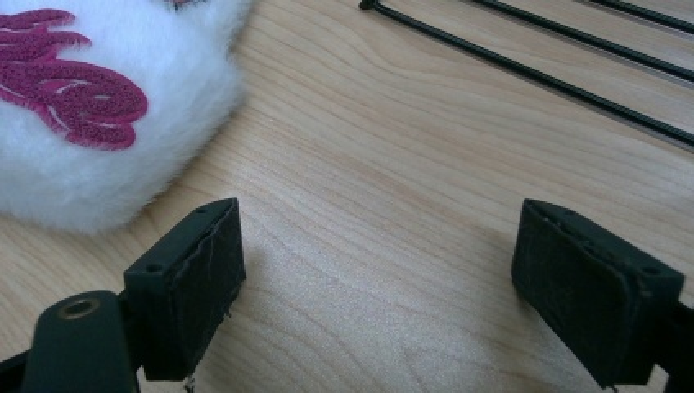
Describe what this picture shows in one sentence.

A gripper's dark jaws are open above a light wood-grain surface, with a fluffy white item bearing pink embroidery at the upper left and thin black rods at the upper right.

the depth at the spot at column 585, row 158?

about 12.1 cm

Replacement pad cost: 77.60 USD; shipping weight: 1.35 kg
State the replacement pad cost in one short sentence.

The replacement pad costs 77.60 USD.

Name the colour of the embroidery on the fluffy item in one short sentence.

The embroidery is a deep pink.

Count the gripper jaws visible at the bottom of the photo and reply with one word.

Two

